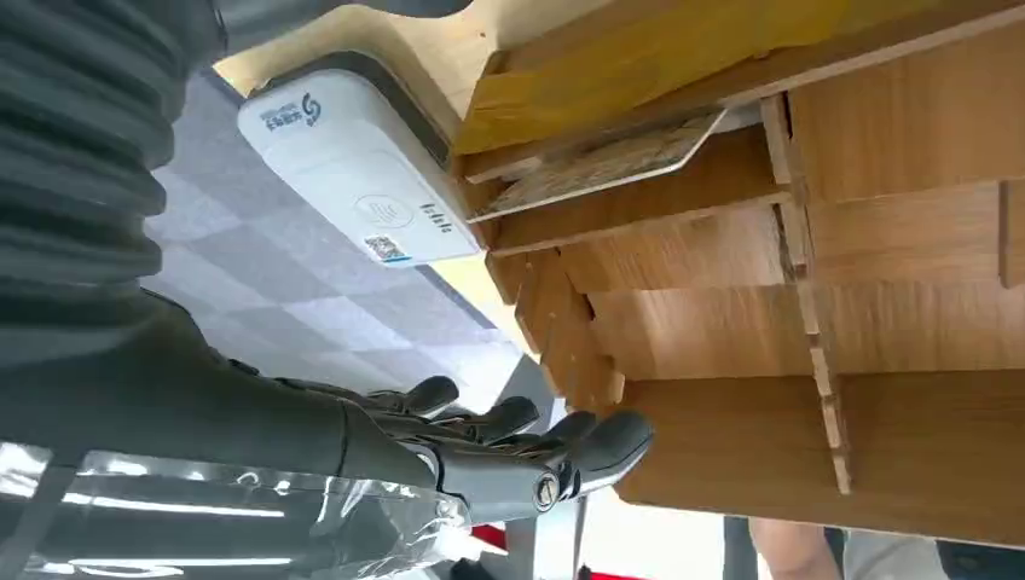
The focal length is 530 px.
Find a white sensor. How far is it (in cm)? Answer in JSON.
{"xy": [349, 169], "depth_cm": 24.8}
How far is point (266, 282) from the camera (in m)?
2.335
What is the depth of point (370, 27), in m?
0.211
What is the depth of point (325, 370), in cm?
334.1
